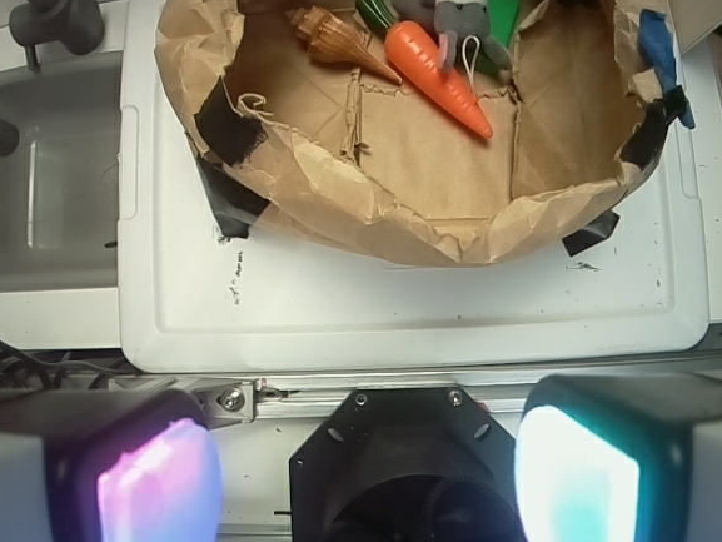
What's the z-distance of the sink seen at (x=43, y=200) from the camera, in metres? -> 0.365 m.
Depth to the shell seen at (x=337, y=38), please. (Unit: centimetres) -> 26.0 cm.
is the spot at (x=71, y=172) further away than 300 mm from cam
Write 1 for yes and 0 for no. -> 1
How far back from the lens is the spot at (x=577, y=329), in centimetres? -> 28.2 cm.
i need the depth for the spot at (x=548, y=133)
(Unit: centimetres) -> 27.5 cm.
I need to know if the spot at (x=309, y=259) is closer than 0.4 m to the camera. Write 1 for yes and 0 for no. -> 1
